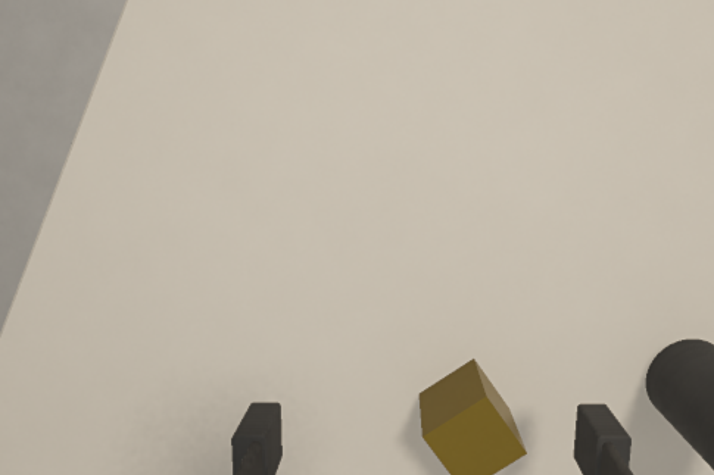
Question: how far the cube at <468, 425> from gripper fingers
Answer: 0.020 m

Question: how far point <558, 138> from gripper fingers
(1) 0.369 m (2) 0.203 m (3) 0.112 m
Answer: 3

